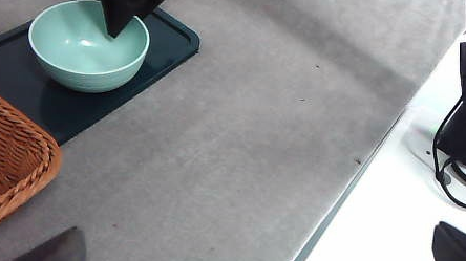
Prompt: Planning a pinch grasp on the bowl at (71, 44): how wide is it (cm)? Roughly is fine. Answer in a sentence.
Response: From the image, the width of the bowl at (71, 44) is estimated at 12 cm.

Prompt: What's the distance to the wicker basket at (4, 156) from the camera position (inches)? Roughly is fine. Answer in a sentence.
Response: The wicker basket at (4, 156) appears at a camera distance of 17 in.

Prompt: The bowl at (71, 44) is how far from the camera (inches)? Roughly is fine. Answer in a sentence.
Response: Along the camera's viewing axis, the bowl at (71, 44) is 22 in out.

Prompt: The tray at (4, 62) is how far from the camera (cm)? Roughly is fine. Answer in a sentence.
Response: From where the picture was taken, the tray at (4, 62) is about 54 cm away.

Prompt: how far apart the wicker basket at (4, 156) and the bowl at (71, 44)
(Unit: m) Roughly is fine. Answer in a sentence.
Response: Going straight from the wicker basket at (4, 156) to the bowl at (71, 44) covers 0.18 m.

